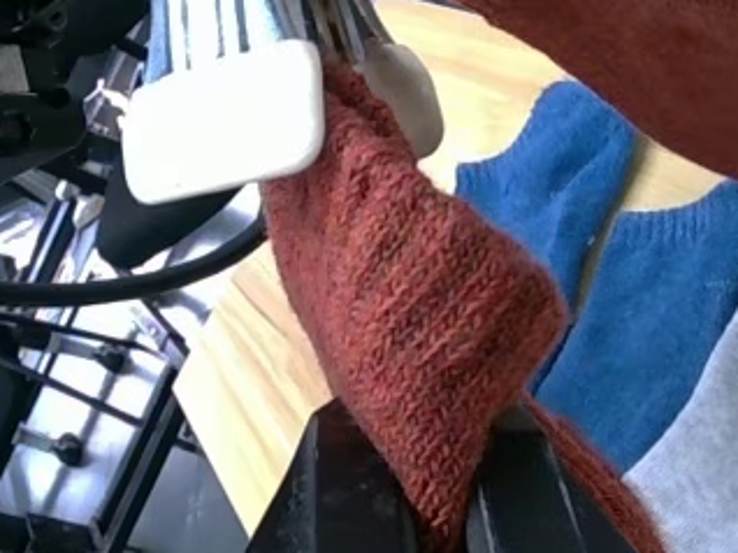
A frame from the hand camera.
(1) Distance of the surface at x=235, y=149 from the lens?
Solution: ~76 millimeters
(2) How far from the camera would you say the surface at x=539, y=530 is?
Solution: ~65 millimeters
(3) Is the surface at x=277, y=89 nearer the camera than the surface at x=61, y=121, or is it the reverse?
Solution: the surface at x=277, y=89
(4) Now determine: the surface at x=414, y=410 or the surface at x=660, y=403, which is farther from the camera?
Solution: the surface at x=660, y=403
(5) What's the 3D distance the surface at x=539, y=530 to the surface at x=414, y=410?
Solution: ~13 millimeters
(6) Find the depth of the surface at x=307, y=493.
Solution: ~68 millimeters
(7) Length of the straight line joining the surface at x=235, y=149 and the surface at x=660, y=403?
Solution: ~259 millimeters
(8) I'm wondering how far the surface at x=61, y=121 is from the surface at x=277, y=89.
Solution: ~79 millimeters
